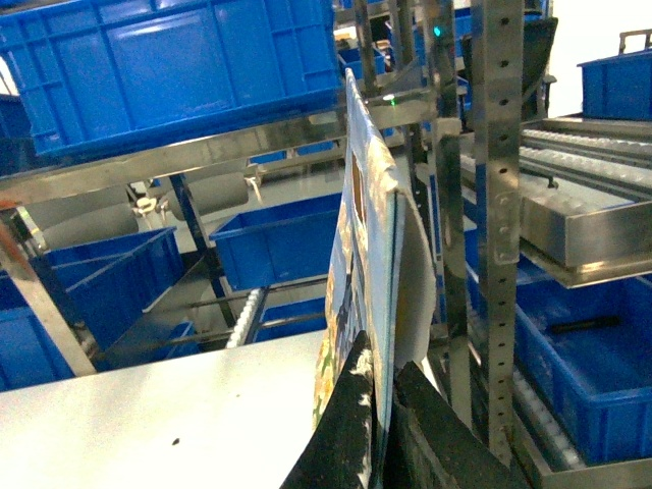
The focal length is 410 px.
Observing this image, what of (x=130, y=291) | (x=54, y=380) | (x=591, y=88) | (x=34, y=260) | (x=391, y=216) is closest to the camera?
(x=391, y=216)

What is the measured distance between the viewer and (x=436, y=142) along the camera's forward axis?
0.562 m

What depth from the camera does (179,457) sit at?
52.2 cm

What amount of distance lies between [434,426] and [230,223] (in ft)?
3.921

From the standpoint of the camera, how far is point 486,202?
637mm

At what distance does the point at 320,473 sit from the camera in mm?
61

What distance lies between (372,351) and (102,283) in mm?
972

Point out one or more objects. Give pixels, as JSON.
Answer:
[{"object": "flower bag", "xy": [362, 256]}]

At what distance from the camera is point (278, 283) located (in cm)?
110.6

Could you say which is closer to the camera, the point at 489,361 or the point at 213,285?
the point at 489,361

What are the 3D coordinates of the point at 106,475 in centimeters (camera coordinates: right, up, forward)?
(-29.4, -28.4, 52.2)

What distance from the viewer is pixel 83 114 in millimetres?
516

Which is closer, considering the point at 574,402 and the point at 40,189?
the point at 40,189

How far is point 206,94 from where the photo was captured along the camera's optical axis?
510mm

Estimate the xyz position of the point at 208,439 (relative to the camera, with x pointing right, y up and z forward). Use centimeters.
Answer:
(-16.8, -24.5, 53.8)

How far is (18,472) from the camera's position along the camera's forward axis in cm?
55.4

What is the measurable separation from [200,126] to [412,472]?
1.758ft

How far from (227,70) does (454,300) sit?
1.569 ft
